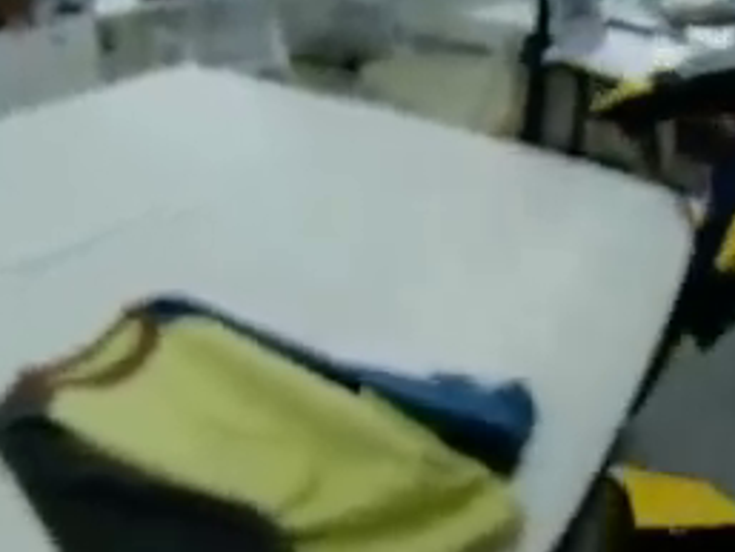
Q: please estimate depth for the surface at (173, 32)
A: Estimated at 238.6 cm.
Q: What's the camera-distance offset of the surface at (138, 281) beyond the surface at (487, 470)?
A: The surface at (138, 281) is farther by 20.4 cm.
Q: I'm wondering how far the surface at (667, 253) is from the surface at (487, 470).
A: Roughly 46.1 cm in a straight line.
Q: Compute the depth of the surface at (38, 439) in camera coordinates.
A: It's roughly 36.5 cm from the lens.
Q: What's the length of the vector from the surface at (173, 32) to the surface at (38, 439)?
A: It's about 241.2 cm.
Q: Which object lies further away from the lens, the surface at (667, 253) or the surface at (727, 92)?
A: Looks like the surface at (667, 253).
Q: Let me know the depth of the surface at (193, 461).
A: 38.3 cm.
